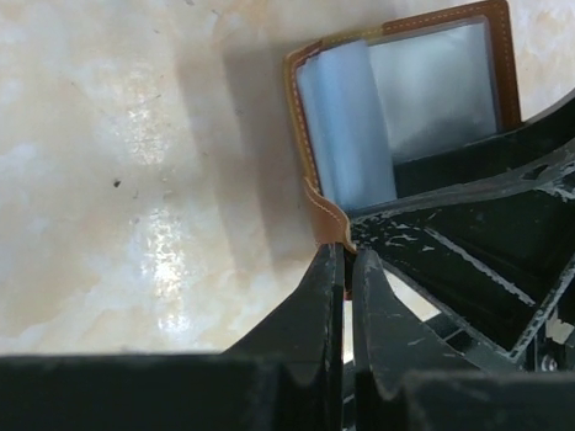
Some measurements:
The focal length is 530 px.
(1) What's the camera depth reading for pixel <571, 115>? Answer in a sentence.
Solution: Measured from the camera, pixel <571, 115> is 20.7cm away.
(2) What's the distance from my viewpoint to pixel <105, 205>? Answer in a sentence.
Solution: The camera is separated from pixel <105, 205> by 19.4cm.
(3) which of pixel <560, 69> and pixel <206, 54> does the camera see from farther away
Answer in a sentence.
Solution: Comparing pixel <206, 54> and pixel <560, 69>, the more distant object is pixel <560, 69>.
